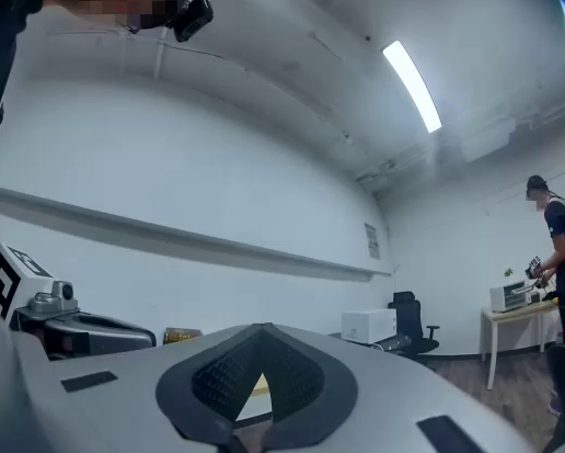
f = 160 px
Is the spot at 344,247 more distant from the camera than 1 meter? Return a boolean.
true
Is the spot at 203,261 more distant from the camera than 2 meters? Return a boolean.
false
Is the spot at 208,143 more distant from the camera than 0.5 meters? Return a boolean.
true
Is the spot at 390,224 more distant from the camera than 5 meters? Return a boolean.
false
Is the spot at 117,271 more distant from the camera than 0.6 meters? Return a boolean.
true
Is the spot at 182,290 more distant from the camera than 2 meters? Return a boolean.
false
